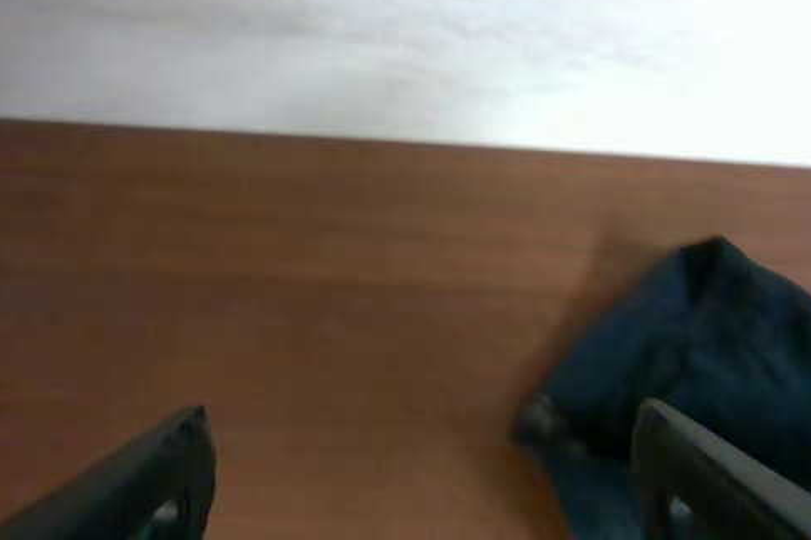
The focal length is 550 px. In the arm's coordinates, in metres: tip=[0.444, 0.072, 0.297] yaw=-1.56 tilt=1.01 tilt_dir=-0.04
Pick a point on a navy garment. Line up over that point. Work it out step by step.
Navy garment: at (788, 374)
Going straight down, the gripper lands at: (389, 537)
Offset right in the picture ≈ 0.299 m
Offset up in the picture ≈ 0.110 m
Picture right, in the arm's axes = (cos(yaw), sin(yaw)) = (cos(-1.56), sin(-1.56)) = (0.011, -1.000)
Picture up, in the arm's axes = (-sin(yaw), cos(yaw)) = (1.000, 0.011)
Move = offset right × picture right + offset up × picture up = 0.299 × (0.011, -1.000) + 0.110 × (1.000, 0.011) = (0.113, -0.298) m
Target = tip + move = (0.444, 0.072) + (0.113, -0.298) = (0.557, -0.226) m
Distance to move = √(0.113² + (-0.298)²) = 0.319 m
Already lined up (within 0.02 m)? 0.319 ≥ 0.02, so no
